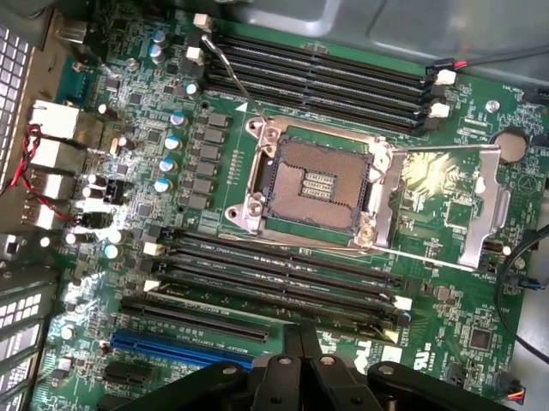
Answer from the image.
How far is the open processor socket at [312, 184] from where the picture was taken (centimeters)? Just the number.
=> 21.1
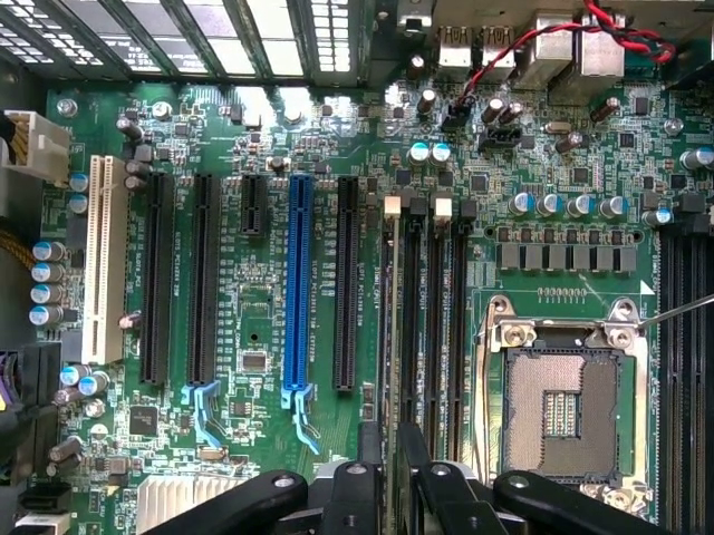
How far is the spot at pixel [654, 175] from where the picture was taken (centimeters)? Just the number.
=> 19.6
